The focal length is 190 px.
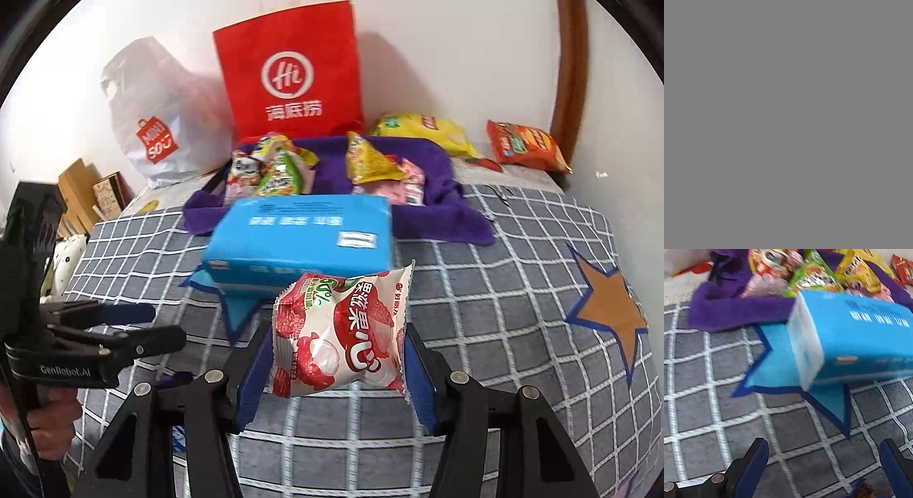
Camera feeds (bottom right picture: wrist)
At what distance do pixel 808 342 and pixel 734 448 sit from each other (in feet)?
0.340

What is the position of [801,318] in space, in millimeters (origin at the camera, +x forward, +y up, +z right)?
(166, 50, 10)

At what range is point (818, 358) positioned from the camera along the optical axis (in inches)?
5.32

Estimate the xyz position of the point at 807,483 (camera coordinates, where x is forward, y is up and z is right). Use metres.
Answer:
(0.124, -0.084, 0.012)

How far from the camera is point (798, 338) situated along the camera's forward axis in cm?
17.7

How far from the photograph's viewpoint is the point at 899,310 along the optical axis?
0.183 meters

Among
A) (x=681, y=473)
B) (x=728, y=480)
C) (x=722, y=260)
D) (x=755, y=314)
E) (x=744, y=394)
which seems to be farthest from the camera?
(x=722, y=260)

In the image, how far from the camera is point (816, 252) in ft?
0.661

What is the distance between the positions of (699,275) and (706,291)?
0.143 m

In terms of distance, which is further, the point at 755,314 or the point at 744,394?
the point at 755,314

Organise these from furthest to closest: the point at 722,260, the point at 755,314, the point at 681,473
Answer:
1. the point at 722,260
2. the point at 755,314
3. the point at 681,473

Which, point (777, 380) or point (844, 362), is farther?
point (777, 380)

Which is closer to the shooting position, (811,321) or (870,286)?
(811,321)

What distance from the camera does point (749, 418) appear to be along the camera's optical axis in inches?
5.85

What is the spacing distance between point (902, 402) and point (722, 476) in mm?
195

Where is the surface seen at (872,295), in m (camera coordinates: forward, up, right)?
(0.258, 0.129, 0.129)

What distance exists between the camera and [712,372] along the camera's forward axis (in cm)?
16.7

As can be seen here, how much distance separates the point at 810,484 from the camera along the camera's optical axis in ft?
0.406

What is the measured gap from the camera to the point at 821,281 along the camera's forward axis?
7.81 inches

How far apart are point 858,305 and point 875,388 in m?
0.092

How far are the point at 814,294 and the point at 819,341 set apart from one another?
5.9 centimetres

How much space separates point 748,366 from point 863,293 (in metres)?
0.211

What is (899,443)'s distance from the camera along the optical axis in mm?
151
